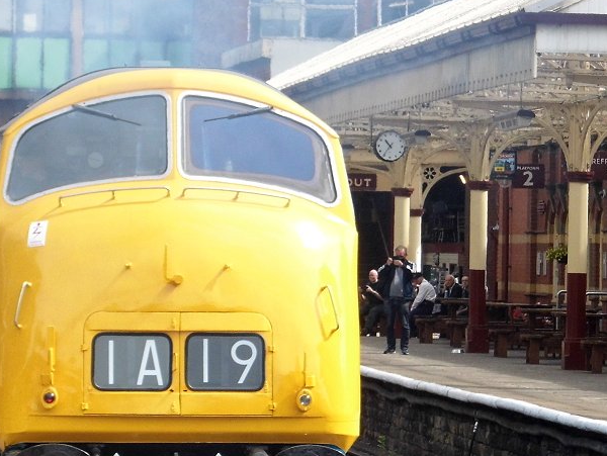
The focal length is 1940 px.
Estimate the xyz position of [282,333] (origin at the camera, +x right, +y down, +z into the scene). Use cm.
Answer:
(-11, 55, 1002)

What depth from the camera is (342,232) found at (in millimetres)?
10689

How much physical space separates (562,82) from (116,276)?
14.3 metres

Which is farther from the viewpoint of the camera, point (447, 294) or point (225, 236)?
point (447, 294)

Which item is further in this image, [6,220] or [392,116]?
[392,116]

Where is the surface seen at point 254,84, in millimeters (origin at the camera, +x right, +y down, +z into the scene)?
(-288, -839, 11369)

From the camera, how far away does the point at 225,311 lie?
9.99m

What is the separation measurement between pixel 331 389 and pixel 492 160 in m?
22.6

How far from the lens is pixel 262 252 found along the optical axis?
10.1 metres

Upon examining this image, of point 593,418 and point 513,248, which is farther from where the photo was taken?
point 513,248

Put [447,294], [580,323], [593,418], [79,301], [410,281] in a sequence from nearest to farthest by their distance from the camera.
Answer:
[79,301], [593,418], [580,323], [410,281], [447,294]

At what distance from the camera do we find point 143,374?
993cm

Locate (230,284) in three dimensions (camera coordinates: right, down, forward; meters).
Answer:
(-0.38, 0.29, 10.02)

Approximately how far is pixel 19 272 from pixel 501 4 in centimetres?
1530

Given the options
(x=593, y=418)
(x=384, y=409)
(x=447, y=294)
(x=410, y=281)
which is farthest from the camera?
(x=447, y=294)

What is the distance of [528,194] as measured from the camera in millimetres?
41246

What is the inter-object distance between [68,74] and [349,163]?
16513 mm

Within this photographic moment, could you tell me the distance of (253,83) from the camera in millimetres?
11354

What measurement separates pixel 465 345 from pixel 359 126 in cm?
415

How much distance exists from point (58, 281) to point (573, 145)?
18.4m

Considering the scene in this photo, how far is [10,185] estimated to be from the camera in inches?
422

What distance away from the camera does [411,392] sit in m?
21.3

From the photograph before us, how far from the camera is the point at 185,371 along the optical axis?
32.6 feet
